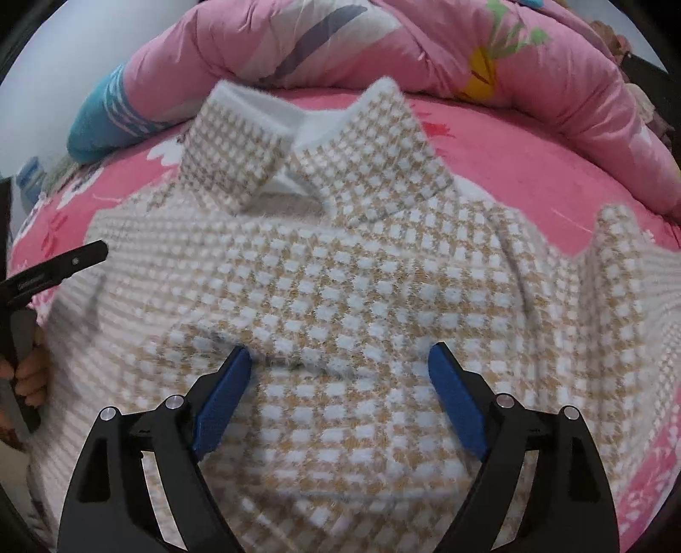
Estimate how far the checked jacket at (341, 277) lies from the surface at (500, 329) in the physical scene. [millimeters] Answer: The distance is about 86 millimeters.
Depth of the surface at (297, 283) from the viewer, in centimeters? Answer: Roughly 13.6 centimeters.
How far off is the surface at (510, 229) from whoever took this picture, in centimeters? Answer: 14.1 centimeters.
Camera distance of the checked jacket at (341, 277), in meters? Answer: It's roughly 0.135 meters from the lens.
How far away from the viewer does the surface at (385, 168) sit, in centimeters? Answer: Maybe 16.2 centimeters.
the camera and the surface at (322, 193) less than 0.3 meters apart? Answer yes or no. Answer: Yes.
